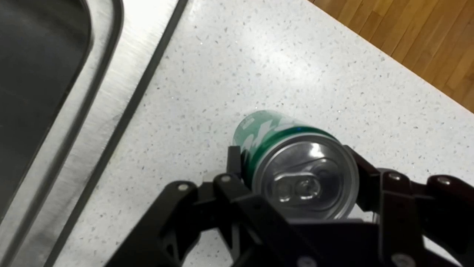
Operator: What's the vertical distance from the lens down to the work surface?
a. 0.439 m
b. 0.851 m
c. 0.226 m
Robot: c.
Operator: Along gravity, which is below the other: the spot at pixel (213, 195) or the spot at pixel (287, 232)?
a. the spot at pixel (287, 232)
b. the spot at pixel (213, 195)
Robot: b.
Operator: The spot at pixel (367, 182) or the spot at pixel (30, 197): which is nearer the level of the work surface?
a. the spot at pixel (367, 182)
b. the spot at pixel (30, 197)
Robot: b.
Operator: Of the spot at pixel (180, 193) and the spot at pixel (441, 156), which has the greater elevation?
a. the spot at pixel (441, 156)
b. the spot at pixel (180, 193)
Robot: b.
